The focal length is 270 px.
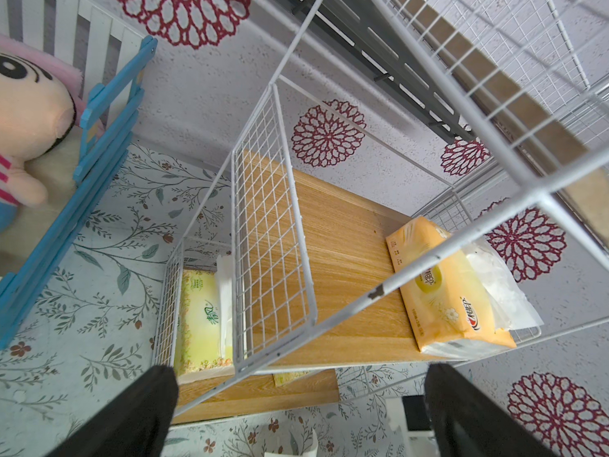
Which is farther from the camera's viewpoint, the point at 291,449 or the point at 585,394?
the point at 585,394

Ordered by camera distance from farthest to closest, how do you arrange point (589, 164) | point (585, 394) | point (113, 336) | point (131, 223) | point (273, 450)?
point (585, 394), point (131, 223), point (273, 450), point (113, 336), point (589, 164)

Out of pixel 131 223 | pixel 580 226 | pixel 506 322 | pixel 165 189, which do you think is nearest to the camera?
pixel 580 226

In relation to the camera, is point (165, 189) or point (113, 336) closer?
point (113, 336)

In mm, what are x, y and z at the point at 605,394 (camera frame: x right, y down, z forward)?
(603, 310, 546)

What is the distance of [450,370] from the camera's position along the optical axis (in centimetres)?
8.7

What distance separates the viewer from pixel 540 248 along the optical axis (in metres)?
0.662

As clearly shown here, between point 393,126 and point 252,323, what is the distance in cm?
57.6

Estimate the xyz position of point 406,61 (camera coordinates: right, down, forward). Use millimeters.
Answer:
(166, -255, 440)

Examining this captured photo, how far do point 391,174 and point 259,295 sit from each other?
646 mm

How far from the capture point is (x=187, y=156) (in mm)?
569

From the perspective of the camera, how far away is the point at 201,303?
1.164 feet

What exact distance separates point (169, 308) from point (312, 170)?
1.467 feet

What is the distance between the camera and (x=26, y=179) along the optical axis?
259 mm

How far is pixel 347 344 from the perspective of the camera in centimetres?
21.8

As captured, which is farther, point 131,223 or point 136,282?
point 131,223

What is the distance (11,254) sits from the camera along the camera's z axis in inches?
11.08

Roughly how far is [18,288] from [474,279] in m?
0.427

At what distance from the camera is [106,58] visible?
1.136ft

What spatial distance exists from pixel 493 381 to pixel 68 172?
947 millimetres

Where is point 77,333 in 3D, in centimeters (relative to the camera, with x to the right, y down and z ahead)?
(-26.5, 11.4, 32.6)

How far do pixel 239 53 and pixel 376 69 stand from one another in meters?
0.229

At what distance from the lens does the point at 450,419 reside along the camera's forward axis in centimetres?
8.4
